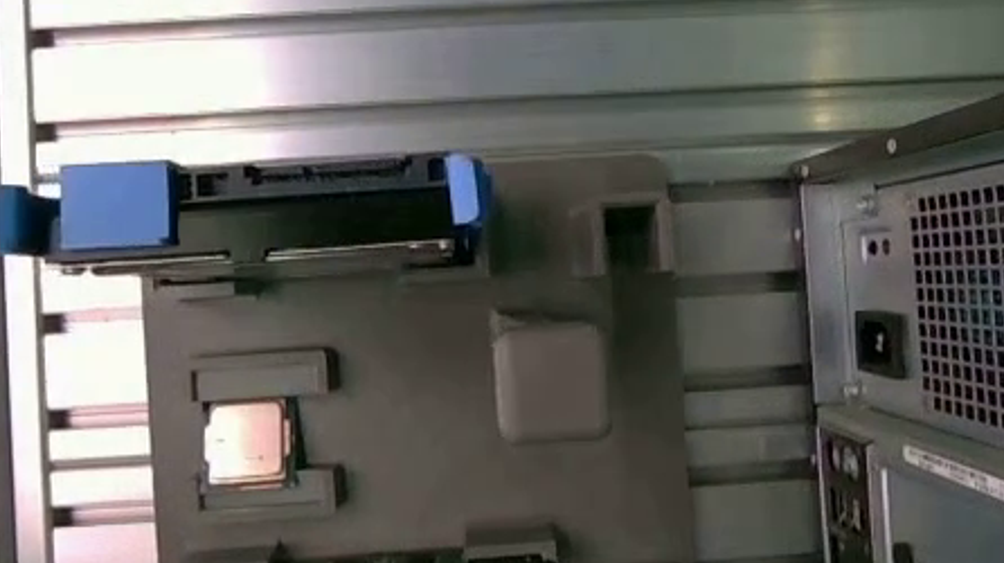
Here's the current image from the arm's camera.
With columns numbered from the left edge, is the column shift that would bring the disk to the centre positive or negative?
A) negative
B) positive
B) positive
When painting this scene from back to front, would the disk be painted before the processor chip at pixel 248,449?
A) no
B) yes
A) no
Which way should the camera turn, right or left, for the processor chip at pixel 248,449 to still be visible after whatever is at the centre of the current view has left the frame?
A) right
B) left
B) left
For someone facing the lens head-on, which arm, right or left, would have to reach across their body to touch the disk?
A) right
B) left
B) left
